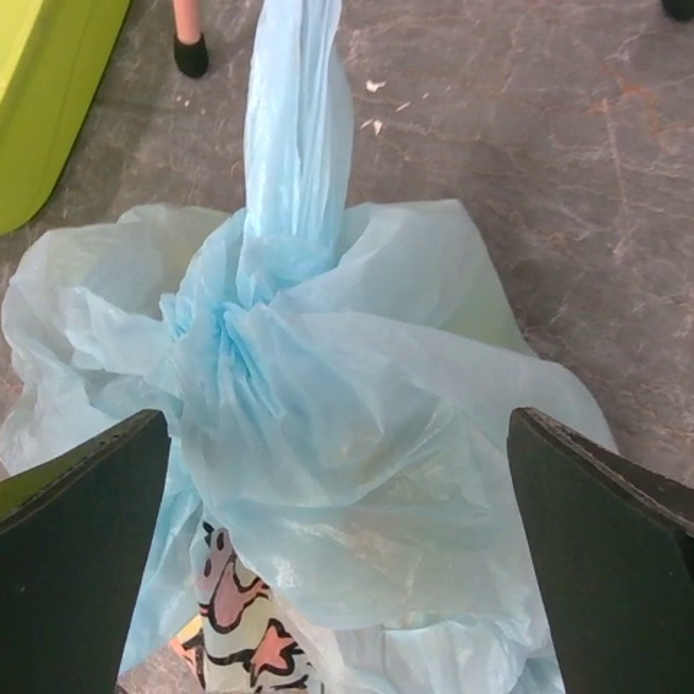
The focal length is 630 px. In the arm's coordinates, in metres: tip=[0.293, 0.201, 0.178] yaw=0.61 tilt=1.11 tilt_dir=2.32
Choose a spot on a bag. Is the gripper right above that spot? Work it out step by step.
Bag: at (297, 321)
Spot straight below the gripper: (353, 425)
Error right in the image: about -0.013 m
Error up in the image: about 0.027 m
Image right, in the arm's axes = (cos(yaw), sin(yaw)) = (cos(0.61), sin(0.61)) = (0.820, 0.573)
Image up, in the arm's axes = (-sin(yaw), cos(yaw)) = (-0.573, 0.820)
Move = error right * image right + error up * image up = -0.013 * (0.820, 0.573) + 0.027 * (-0.573, 0.820) = (-0.026, 0.015) m
Goal = tip + move = (0.293, 0.201) + (-0.026, 0.015) = (0.267, 0.216) m
Distance to move = sqrt((-0.026)^2 + 0.015^2) = 0.030 m
Lined up (within 0.02 m)? 0.030 >= 0.02, so no
